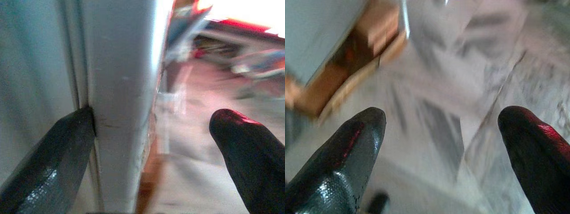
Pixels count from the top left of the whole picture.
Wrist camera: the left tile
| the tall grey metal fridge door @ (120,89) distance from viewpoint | 3.0 in. |
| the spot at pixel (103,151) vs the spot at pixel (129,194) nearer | The spot at pixel (103,151). |
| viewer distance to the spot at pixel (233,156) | 3.1 in. |
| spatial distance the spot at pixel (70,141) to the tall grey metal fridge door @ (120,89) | 1.1 in. |
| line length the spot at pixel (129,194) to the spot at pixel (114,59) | 4.4 in. |
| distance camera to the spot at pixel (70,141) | 2.6 in. |
